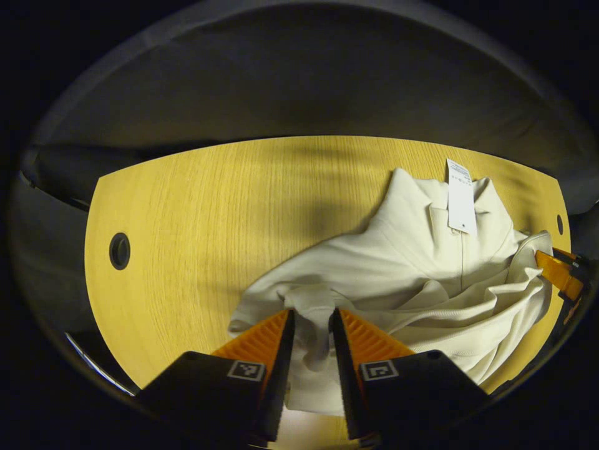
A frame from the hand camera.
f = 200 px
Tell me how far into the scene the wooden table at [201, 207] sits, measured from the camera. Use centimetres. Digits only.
19.2

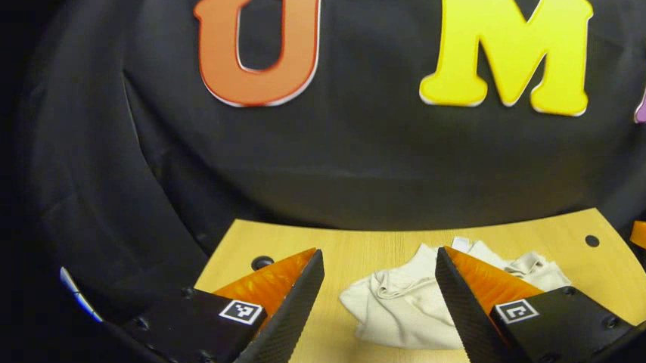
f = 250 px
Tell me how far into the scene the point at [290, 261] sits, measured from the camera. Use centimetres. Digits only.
12.6

